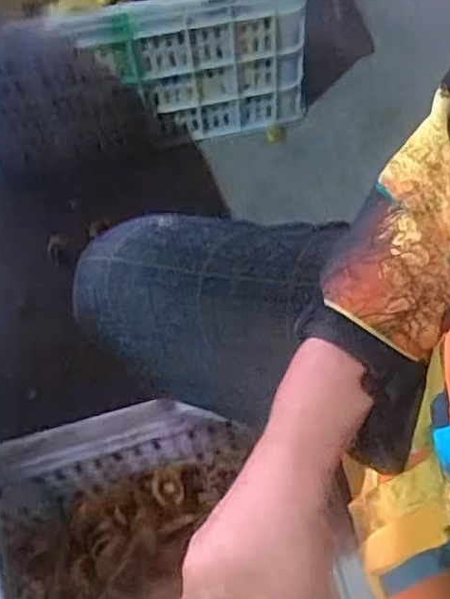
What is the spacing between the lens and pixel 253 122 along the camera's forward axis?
3.445 feet

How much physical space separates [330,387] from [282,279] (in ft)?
0.46

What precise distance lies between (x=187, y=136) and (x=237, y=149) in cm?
8.0

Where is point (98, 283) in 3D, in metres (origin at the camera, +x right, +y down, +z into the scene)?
(-0.085, -0.012, 0.471)

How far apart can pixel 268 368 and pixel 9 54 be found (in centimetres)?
60.4

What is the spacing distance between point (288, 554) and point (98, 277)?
9.18 inches

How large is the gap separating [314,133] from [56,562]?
0.70 metres

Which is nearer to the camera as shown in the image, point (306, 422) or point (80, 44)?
point (306, 422)

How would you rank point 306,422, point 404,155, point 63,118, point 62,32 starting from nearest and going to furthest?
point 306,422 < point 404,155 < point 62,32 < point 63,118

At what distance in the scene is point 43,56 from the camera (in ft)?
2.83

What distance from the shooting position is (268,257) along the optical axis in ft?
1.56

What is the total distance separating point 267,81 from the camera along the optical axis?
0.98m

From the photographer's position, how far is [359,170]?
3.397 ft

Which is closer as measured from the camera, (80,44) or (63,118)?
(80,44)

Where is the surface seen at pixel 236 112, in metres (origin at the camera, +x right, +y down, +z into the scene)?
(0.019, -0.290, 1.019)

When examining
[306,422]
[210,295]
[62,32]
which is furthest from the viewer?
[62,32]

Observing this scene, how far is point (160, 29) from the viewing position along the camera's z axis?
84.8 cm

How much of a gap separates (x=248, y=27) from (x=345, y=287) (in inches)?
24.76

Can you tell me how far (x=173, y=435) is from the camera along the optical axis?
636 millimetres

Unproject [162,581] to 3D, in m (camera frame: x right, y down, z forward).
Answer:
(-0.053, 0.251, 0.627)

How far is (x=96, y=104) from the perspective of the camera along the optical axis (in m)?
0.95

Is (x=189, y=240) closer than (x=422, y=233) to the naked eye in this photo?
No

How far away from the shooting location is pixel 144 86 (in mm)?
940
